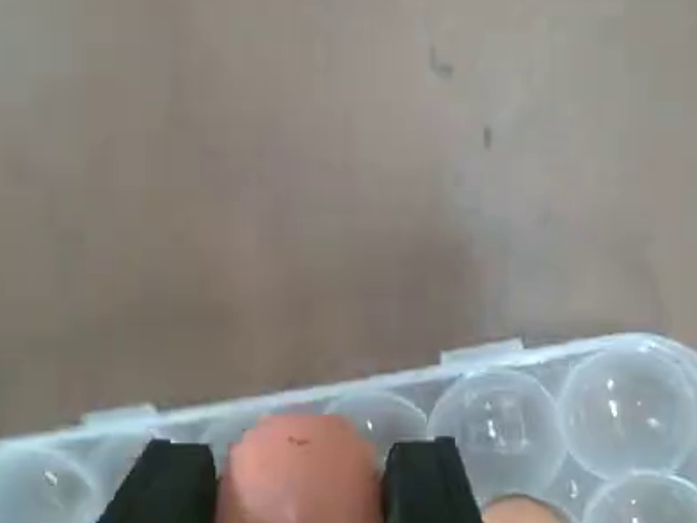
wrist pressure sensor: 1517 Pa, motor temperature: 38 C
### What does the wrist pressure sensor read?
1517 Pa

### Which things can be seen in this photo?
Two brown eggs, a clear plastic egg holder, two black gripper fingers and a brownish surface.

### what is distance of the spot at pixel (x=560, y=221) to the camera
277 mm.

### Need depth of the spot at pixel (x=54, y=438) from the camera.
274 mm.

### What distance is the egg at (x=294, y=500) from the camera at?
128 mm.

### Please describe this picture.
A gripper with two black fingers is around a brown egg at the edge of a clear plastic egg holder, with another egg partly in view and a brownish surface behind.

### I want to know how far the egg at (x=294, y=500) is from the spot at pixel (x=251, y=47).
215 mm.

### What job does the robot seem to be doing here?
Moving eggs into or out of a carton

